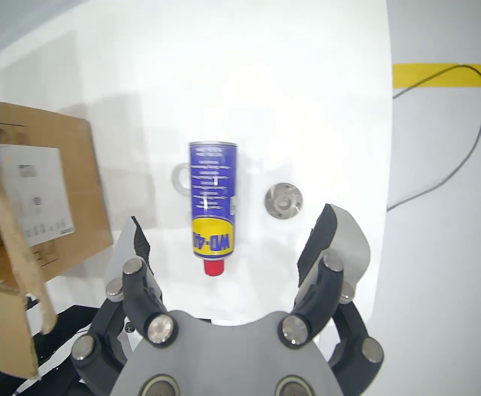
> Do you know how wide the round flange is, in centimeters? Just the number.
5.6
